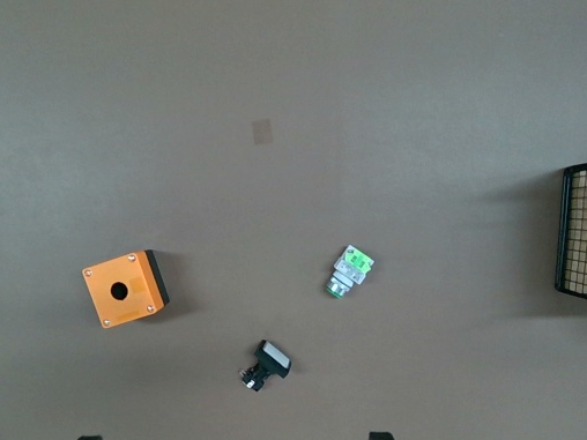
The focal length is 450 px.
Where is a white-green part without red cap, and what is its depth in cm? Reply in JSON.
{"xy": [351, 267], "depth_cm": 56.0}
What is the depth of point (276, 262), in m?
0.59
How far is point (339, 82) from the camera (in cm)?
55.4
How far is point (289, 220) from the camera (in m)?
0.58
